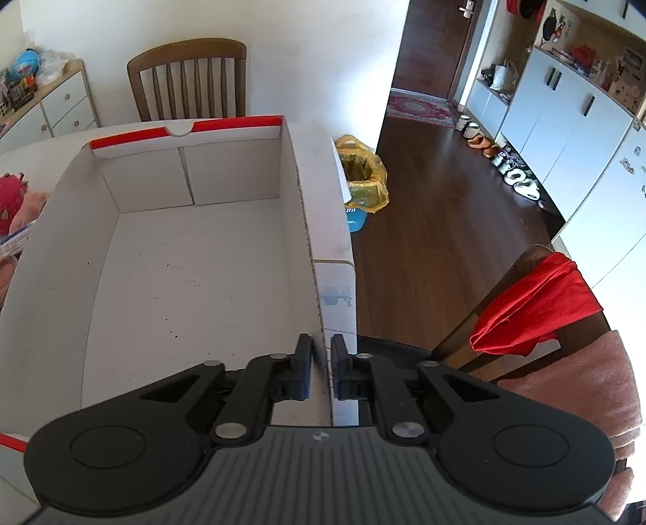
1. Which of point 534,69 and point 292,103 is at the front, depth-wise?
point 292,103
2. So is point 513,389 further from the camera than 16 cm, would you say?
Yes.
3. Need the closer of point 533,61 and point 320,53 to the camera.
point 320,53
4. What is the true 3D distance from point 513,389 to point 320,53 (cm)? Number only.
114.8
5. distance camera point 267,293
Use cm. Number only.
27.0
